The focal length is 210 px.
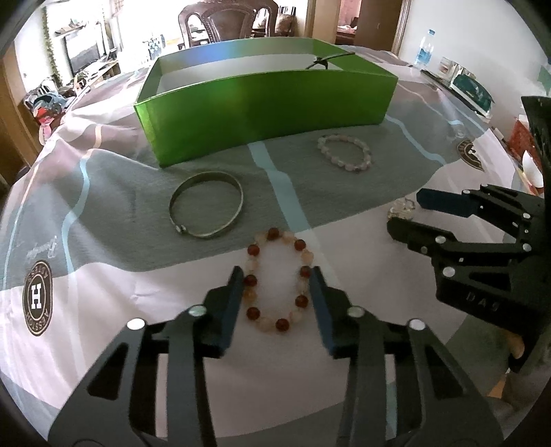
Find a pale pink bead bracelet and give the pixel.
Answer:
(345,152)

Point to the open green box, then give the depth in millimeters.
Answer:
(262, 113), 173 millimeters

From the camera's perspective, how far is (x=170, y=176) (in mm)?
169

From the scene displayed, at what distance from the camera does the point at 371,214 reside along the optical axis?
0.523ft

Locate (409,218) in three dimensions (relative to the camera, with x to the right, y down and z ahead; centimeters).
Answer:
(11.6, 0.0, 15.8)

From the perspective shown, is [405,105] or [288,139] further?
[405,105]

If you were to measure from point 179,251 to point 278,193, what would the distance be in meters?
0.09

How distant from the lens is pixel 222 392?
0.09 metres

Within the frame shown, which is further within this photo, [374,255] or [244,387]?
[374,255]

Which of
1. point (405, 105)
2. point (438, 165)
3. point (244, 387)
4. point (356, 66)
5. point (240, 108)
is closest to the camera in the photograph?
point (244, 387)

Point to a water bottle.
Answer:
(424,48)

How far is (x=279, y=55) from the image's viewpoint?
28.7 cm

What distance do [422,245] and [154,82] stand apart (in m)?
0.32

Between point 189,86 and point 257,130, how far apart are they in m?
0.08

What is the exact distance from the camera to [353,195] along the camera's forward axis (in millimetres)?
169

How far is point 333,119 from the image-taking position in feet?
0.68

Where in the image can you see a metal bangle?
[207, 205]

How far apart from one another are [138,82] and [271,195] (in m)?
0.47

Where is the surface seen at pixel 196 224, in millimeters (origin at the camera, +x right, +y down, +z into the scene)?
(-58, 4, 147)

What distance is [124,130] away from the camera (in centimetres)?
21.8

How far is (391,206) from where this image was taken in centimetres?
16.5
